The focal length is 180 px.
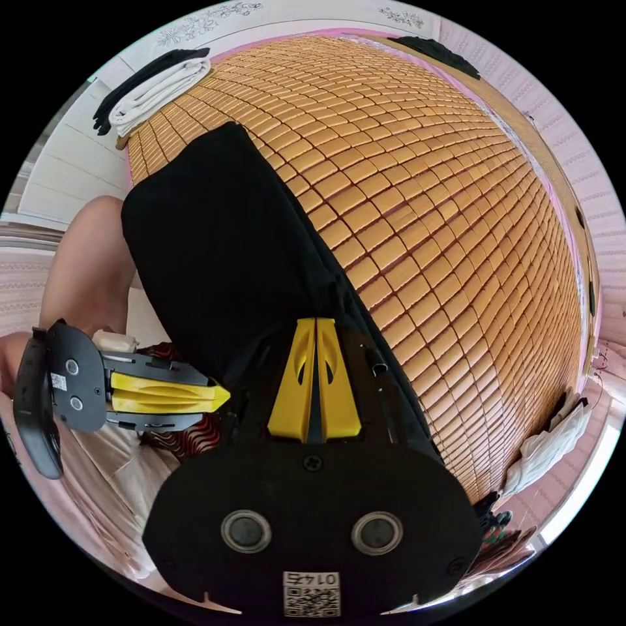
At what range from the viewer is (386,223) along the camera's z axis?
0.177 m

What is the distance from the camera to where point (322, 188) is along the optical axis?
0.174m

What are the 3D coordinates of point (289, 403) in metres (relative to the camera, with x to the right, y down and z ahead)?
(-0.010, 0.034, 0.068)

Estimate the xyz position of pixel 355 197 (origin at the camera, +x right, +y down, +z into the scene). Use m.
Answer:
(0.046, -0.134, 0.174)

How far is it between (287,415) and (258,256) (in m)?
0.155

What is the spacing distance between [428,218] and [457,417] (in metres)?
0.271

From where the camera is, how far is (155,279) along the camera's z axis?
17.4 centimetres

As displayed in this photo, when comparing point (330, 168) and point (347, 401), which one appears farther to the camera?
point (330, 168)

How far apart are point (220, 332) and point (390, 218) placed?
22.6cm

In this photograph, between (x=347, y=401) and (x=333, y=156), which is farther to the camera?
(x=333, y=156)

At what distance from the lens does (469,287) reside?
0.182 meters

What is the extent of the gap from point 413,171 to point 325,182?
0.403 feet

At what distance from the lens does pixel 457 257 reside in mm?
180

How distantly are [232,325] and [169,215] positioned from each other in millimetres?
170

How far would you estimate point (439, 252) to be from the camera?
179 mm

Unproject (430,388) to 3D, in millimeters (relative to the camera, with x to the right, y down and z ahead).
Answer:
(145, 87, 191)

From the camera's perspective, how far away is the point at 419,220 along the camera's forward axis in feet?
0.578

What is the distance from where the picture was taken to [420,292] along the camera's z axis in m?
0.183

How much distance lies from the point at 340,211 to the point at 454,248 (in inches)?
5.93

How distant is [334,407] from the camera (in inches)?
2.62
